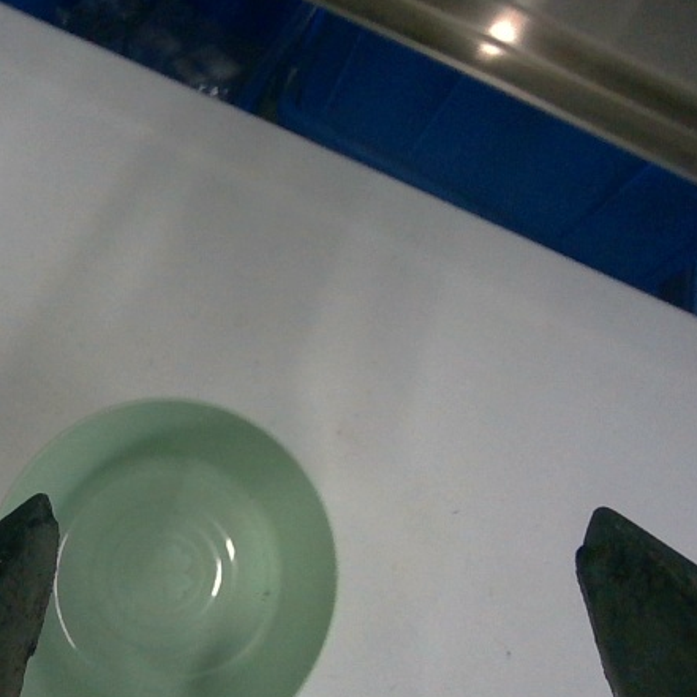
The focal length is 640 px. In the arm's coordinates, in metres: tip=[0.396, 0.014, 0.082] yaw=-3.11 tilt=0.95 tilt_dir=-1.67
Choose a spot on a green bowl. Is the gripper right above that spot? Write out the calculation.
Green bowl: at (174, 561)
Spot straight below the gripper: (216, 602)
Offset right in the image: about -0.017 m
Offset up in the image: about 0.015 m
Image right, in the arm's axes = (cos(yaw), sin(yaw)) = (cos(-3.11), sin(-3.11)) = (-1.000, -0.032)
Image up, in the arm's axes = (-sin(yaw), cos(yaw)) = (0.032, -1.000)
Move = offset right * image right + offset up * image up = -0.017 * (-1.000, -0.032) + 0.015 * (0.032, -1.000) = (0.017, -0.014) m
Goal = tip + move = (0.396, 0.014) + (0.017, -0.014) = (0.413, 0.000) m
Distance to move = sqrt(0.017^2 + (-0.014)^2) = 0.022 m
Lined up (within 0.02 m)? 0.022 >= 0.02, so no
